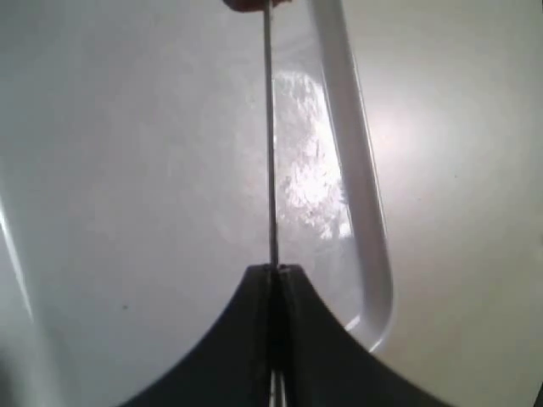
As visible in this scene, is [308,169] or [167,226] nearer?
[167,226]

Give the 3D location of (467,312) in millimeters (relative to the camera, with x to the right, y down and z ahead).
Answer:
(160, 104, 343)

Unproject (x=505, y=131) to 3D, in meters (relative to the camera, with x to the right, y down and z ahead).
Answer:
(0.252, -0.056, 0.451)

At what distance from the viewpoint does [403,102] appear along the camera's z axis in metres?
0.29

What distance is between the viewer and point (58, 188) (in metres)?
0.12

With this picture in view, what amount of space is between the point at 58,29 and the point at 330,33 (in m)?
0.14

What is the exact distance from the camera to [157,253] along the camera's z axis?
0.471ft

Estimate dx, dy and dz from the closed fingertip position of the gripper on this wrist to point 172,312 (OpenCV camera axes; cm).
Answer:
(-3.6, 1.3, 2.7)

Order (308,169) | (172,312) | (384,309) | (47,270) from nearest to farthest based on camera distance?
(47,270), (172,312), (308,169), (384,309)

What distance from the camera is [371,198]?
23.9 centimetres

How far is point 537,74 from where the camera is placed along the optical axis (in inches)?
22.68

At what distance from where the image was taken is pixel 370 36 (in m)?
0.26

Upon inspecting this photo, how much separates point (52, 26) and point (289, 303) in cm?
10.5

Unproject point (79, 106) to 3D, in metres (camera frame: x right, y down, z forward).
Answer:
(-0.058, -0.024, 0.128)

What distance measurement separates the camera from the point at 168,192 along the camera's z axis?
14.8 centimetres

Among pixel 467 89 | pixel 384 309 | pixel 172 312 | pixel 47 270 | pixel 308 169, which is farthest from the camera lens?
pixel 467 89

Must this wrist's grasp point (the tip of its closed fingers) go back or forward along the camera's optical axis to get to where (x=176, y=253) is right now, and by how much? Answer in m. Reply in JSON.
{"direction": "forward", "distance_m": 0.029}

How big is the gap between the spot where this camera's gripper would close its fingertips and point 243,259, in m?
0.05

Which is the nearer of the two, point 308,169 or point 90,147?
point 90,147

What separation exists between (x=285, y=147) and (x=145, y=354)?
0.10 meters

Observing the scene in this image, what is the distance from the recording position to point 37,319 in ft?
0.38

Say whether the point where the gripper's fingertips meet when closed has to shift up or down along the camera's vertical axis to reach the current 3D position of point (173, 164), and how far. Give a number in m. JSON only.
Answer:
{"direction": "up", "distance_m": 0.039}

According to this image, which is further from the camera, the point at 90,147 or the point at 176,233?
the point at 176,233

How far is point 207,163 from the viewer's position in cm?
16.1

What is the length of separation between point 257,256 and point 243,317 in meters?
0.09

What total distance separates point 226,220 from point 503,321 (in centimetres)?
36.1

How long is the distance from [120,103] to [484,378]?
1.238 feet
